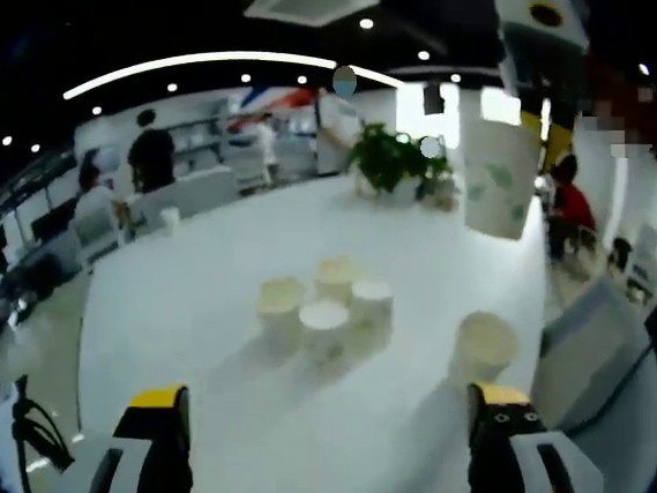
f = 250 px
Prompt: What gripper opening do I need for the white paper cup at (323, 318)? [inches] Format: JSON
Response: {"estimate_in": 1.8}

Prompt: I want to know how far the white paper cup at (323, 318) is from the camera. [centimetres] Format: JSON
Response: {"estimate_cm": 25.6}

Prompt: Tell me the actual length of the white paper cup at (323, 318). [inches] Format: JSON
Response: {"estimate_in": 2.8}

